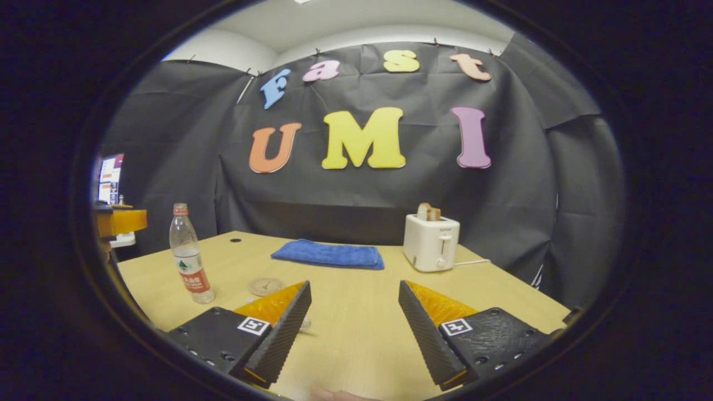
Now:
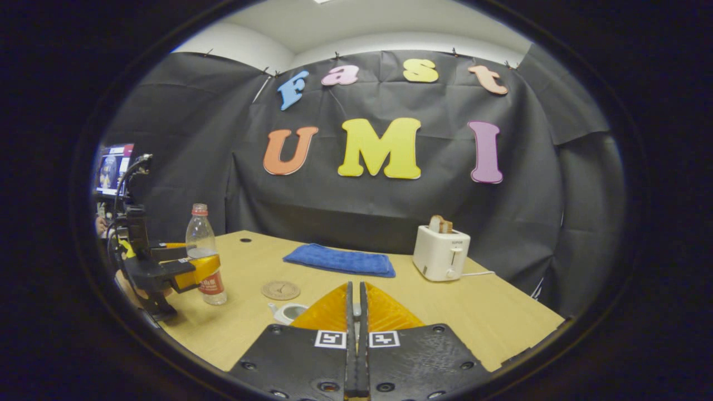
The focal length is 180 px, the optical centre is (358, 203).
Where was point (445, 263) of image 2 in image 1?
[435, 252]
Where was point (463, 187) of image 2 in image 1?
[450, 173]
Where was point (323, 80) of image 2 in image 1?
[304, 77]
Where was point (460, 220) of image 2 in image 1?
[449, 207]
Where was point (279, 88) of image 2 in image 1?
[262, 87]
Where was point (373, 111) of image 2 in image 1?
[354, 103]
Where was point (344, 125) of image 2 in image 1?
[326, 118]
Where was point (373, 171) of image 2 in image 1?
[357, 162]
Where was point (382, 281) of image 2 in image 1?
[370, 273]
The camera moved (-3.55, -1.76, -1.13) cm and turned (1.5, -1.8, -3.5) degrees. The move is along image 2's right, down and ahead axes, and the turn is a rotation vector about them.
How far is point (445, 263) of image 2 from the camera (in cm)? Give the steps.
Match in image 1: (435, 252)
Lens distortion: too large to triangulate
Depth by eye ~ 45.6 cm
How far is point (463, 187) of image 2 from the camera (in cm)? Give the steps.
Match in image 1: (450, 173)
Lens distortion: too large to triangulate
Depth by eye ~ 62.8 cm
